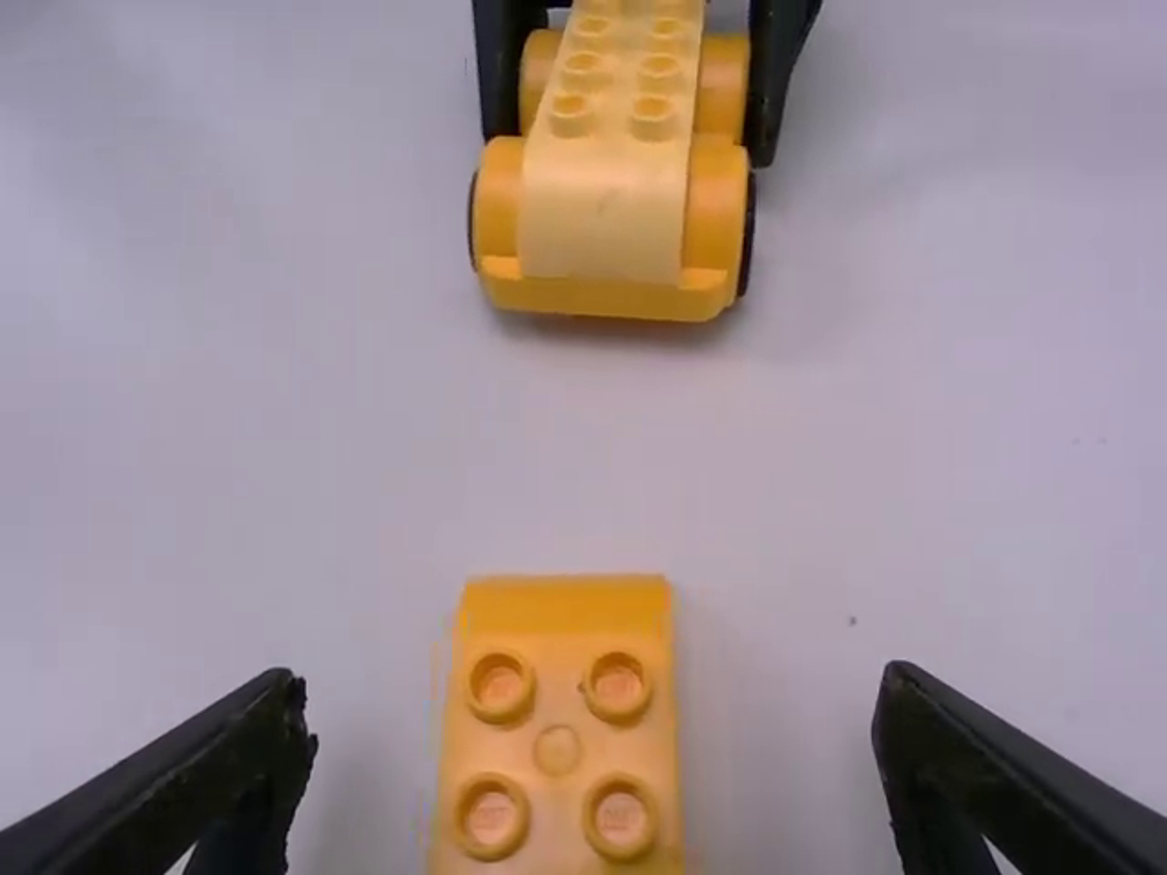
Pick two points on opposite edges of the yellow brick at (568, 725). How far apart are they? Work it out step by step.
Actual size ≈ 3.1 cm
Endpoints: (444, 725), (675, 725)
Size in the image = 675 - 444 = 231 px
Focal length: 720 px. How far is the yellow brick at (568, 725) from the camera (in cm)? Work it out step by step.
Distance from the camera = focal length × actual size / size in the image = 720 × 3.1 / 231 = 9.7 cm
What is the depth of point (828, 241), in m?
0.177
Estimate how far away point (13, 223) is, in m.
0.203
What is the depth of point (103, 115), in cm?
23.4
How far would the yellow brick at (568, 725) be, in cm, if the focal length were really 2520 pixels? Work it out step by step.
Distance from the camera = focal length × actual size / size in the image = 2520 × 3.1 / 231 = 33.8 cm
